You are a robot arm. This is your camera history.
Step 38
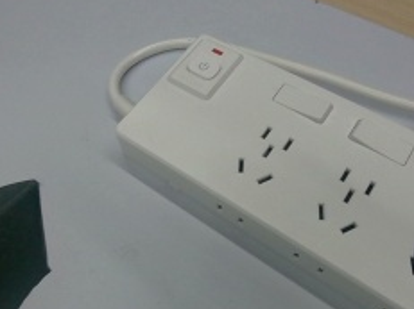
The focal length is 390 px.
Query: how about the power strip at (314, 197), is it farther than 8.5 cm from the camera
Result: yes
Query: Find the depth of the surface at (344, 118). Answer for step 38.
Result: 20.6 cm
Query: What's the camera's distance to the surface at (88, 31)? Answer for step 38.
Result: 28.3 cm
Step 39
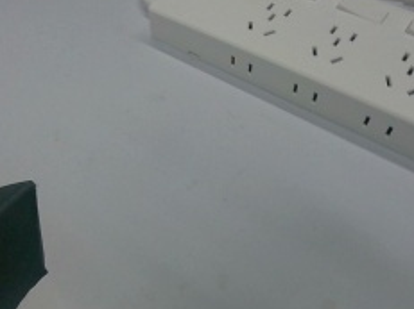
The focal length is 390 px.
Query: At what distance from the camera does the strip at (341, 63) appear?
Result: 22.5 cm
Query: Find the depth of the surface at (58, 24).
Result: 29.6 cm
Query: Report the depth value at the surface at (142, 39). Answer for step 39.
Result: 28.0 cm
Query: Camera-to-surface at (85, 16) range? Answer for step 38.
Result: 29.1 cm
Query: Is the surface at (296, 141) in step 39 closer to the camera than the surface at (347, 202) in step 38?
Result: no
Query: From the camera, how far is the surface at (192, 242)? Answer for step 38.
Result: 20.3 cm
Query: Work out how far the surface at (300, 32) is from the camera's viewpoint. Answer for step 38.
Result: 27.2 cm
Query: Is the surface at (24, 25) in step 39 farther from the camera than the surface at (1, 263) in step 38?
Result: yes
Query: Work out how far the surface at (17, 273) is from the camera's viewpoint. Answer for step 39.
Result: 7.7 cm
